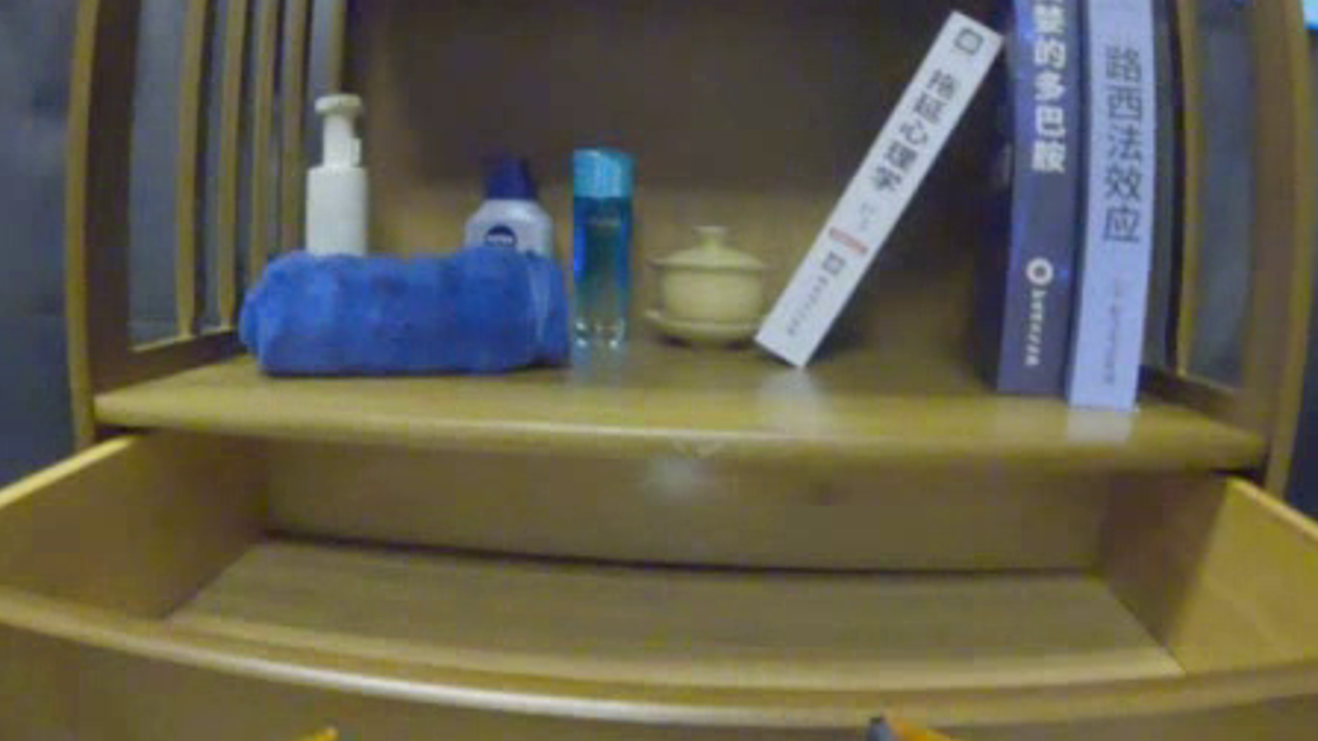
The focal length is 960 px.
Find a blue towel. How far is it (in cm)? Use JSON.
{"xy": [354, 316], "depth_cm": 45.3}
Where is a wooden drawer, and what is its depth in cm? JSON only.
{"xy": [604, 713], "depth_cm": 18.5}
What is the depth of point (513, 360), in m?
0.489
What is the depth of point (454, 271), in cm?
48.1
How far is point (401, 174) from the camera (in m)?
0.692
